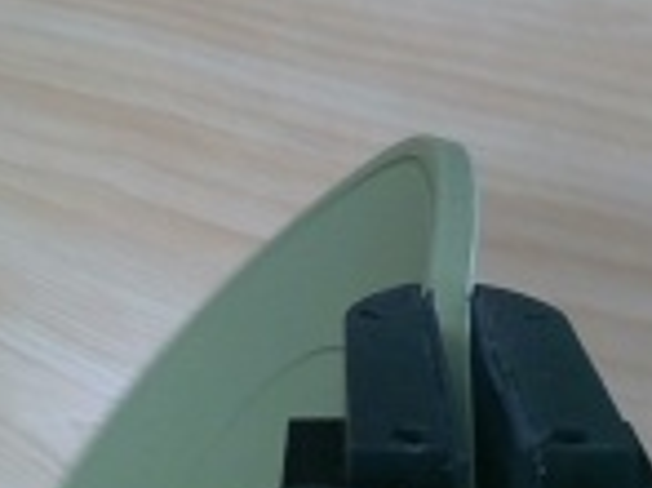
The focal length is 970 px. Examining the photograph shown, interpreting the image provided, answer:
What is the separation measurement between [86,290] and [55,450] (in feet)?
0.148

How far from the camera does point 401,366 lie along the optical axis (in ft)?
0.299

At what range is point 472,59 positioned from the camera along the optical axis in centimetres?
27.5

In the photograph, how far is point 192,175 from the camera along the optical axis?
0.274 metres

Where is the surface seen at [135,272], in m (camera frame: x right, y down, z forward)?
(-0.051, 0.008, 0.260)

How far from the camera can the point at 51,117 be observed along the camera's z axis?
298 mm

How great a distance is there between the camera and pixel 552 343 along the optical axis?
9.6 centimetres

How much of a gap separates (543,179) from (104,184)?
12.3cm

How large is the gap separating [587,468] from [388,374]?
2.1 centimetres

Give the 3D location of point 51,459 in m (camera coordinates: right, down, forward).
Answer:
(-0.067, 0.053, 0.235)

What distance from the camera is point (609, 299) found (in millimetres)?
226

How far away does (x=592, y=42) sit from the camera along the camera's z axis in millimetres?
269

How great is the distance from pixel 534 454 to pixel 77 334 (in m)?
0.195

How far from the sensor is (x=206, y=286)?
254 mm

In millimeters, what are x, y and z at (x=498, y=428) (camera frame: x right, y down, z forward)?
(16, 17, 86)

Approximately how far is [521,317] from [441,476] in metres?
0.036

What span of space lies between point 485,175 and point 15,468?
13.9cm

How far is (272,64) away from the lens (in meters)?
0.290
